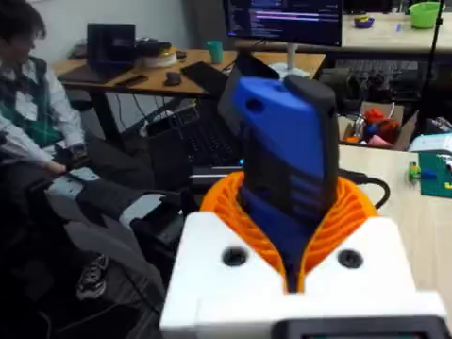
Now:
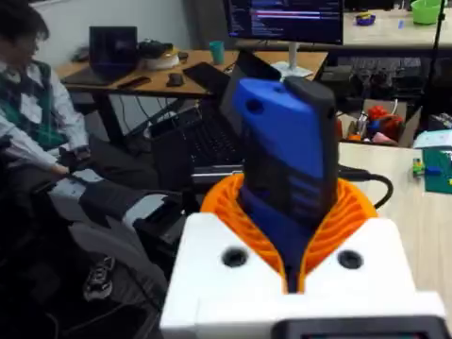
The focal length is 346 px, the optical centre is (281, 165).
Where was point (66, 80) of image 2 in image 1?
[63, 77]
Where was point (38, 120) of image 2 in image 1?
[33, 117]
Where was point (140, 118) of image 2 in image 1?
[136, 116]
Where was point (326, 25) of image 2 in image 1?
[324, 26]
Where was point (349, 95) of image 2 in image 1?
[346, 98]
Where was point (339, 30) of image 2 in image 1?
[338, 32]
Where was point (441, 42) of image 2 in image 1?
[438, 46]
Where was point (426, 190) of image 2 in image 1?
[422, 193]
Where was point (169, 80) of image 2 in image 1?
[166, 79]
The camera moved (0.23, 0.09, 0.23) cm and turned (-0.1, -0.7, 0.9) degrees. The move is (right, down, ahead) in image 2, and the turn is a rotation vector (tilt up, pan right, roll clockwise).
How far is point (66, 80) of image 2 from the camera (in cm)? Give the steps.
In image 1: (63, 77)
Lens distortion: small
With the camera's turn undone = (63, 77) rotated by (0.1, 0.7, -0.9) degrees = (67, 80)
Disparity in x = 67 - 66 = 1 px, too small to triangulate
Estimated depth ≈ 176.9 cm
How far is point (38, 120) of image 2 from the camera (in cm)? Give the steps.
In image 1: (33, 117)
Lens distortion: small
With the camera's turn undone = (33, 117) rotated by (0.1, 0.7, -0.9) degrees = (39, 121)
Disparity in x = 39 - 38 = 1 px, too small to triangulate
Estimated depth ≈ 145.8 cm
